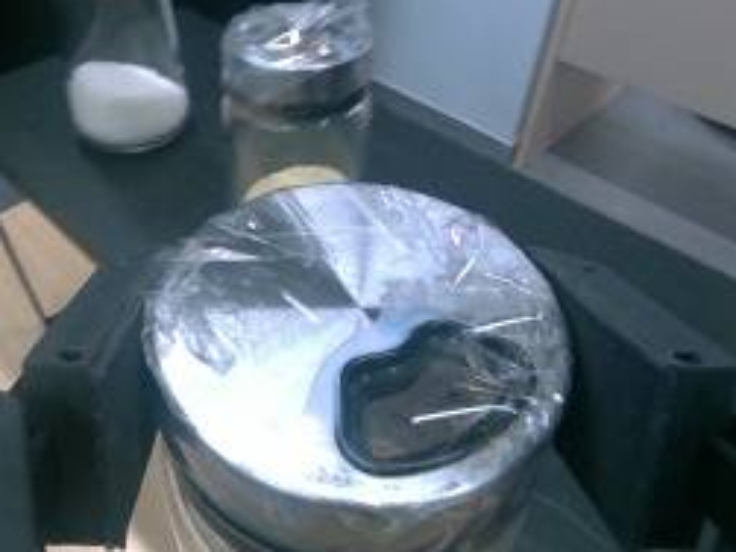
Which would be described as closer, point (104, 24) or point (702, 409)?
point (702, 409)

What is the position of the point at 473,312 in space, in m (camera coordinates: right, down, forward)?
(0.014, 0.005, 0.090)

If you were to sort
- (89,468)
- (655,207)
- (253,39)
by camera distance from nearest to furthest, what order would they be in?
(89,468), (253,39), (655,207)

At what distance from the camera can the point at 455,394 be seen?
3.21 inches

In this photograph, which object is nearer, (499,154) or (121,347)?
(121,347)

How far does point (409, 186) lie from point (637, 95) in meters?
2.11

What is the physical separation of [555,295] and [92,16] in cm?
28.2

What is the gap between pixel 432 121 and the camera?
1985mm

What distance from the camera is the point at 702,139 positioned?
6.732 feet

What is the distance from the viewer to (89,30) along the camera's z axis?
295 mm

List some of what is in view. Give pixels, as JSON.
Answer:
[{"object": "film-wrapped metal lid", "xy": [359, 368]}]

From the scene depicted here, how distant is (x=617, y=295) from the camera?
95 mm

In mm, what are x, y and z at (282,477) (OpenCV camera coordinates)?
(-10, 22, 71)

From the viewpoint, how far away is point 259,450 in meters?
0.07

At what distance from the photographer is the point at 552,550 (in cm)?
23.1

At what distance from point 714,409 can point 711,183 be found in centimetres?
204.6

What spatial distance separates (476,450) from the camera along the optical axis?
0.252 ft
